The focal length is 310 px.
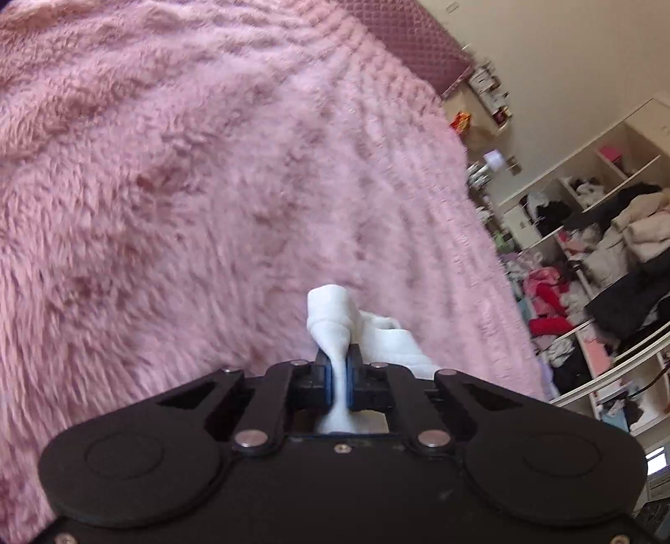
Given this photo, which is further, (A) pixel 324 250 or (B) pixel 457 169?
(B) pixel 457 169

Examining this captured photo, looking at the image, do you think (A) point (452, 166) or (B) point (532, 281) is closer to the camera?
(A) point (452, 166)

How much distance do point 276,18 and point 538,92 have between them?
2075mm

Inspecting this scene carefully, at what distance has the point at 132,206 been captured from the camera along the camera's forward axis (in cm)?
10.7

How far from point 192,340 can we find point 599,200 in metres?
2.81

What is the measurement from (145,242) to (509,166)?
8.786 feet

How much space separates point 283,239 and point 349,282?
0.05 m

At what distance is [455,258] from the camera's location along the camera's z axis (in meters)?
0.40

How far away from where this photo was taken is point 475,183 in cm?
131.2

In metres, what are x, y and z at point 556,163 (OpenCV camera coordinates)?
(1.833, -0.936, 2.109)

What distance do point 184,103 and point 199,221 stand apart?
0.314 feet

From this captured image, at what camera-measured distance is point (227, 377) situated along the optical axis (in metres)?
0.09

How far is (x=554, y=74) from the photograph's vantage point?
1.54 metres

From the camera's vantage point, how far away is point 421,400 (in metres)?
0.07

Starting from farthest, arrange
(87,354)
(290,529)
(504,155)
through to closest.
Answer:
(504,155) → (87,354) → (290,529)

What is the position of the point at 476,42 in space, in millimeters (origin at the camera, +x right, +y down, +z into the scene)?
(878, -1524, 1503)

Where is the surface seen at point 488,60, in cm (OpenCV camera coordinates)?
(97.9, -143.7, 159.0)

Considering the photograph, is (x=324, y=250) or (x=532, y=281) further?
(x=532, y=281)

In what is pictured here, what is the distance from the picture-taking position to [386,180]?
1.210ft

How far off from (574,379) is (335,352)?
2.02 metres

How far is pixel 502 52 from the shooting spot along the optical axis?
4.992 feet

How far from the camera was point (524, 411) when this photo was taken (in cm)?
6.3

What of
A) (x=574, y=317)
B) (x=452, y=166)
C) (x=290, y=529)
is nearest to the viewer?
(x=290, y=529)
